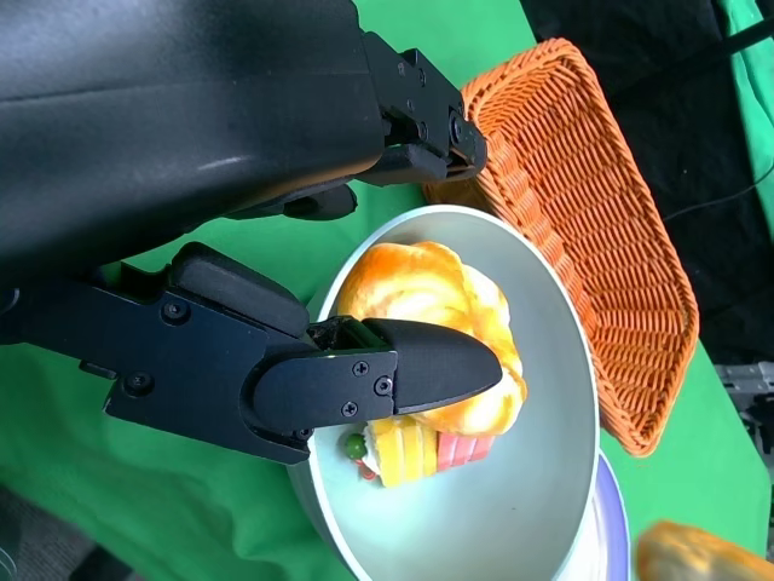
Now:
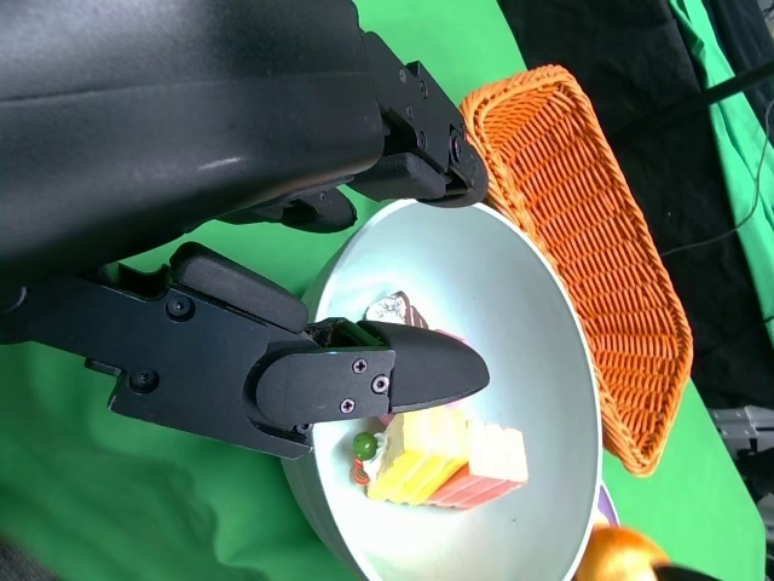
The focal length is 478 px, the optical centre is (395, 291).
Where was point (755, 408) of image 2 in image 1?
[769, 364]
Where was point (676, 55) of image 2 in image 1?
[696, 2]
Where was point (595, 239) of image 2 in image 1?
[600, 215]
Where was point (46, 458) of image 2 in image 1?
[72, 475]
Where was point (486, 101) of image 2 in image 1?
[482, 92]
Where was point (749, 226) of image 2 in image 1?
[768, 182]
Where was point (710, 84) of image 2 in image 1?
[733, 30]
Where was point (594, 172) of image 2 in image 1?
[599, 148]
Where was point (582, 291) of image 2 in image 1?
[587, 268]
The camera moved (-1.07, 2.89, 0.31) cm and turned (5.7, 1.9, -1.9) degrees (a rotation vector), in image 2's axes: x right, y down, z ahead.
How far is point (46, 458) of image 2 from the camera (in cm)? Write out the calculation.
Match in image 1: (72, 475)
Lens distortion: small
Corrected for the turn = (72, 475) rotated by (-5.7, -1.9, 1.9) degrees = (26, 525)
Disparity in y = 525 − 458 = 67 px
Pixels from centre = 525 − 291 = 234 px
Depth = (focal length × move down − pixels from centre × move ahead) / disparity = (478 × 2.89 − 234 × 0.31) / 67 = (1381.42 − 72.54) / 67 = 1308.88 / 67 = 19.5 cm
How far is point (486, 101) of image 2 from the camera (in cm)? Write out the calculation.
Match in image 1: (482, 92)
Lens distortion: small
Corrected for the turn = (482, 92) rotated by (-5.7, -1.9, 1.9) degrees = (468, 149)
Disparity in y = 149 − 101 = 48 px
Pixels from centre = 149 − 291 = -142 px
Depth = (focal length × move down − pixels from centre × move ahead) / disparity = (478 × 2.89 − (-142) × 0.31) / 48 = (1381.42 − (-44.02)) / 48 = 1425.44 / 48 = 29.7 cm
